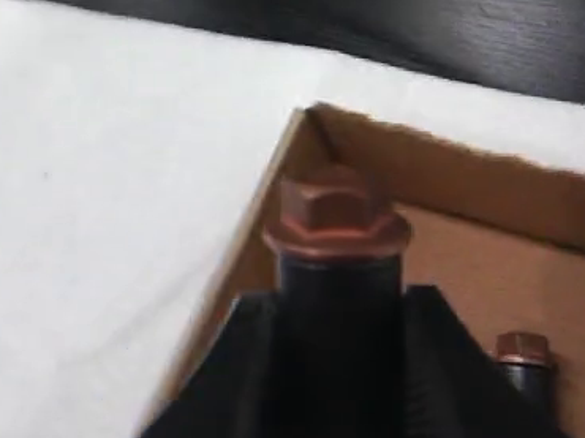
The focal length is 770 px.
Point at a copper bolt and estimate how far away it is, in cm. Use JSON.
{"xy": [335, 215], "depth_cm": 10.5}
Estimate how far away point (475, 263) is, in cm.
23.2
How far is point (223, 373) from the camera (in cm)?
9.7
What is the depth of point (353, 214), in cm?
10.6
